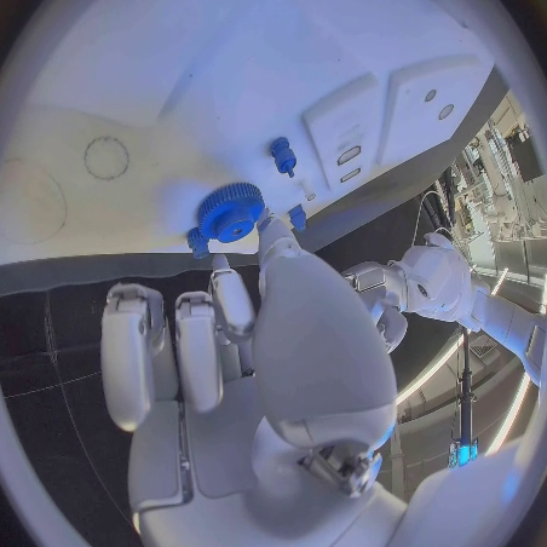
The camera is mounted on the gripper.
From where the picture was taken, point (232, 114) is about 3 inches away.
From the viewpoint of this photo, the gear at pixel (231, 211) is 5 inches away.
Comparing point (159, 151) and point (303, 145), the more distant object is point (303, 145).
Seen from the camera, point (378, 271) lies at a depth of 7 inches.
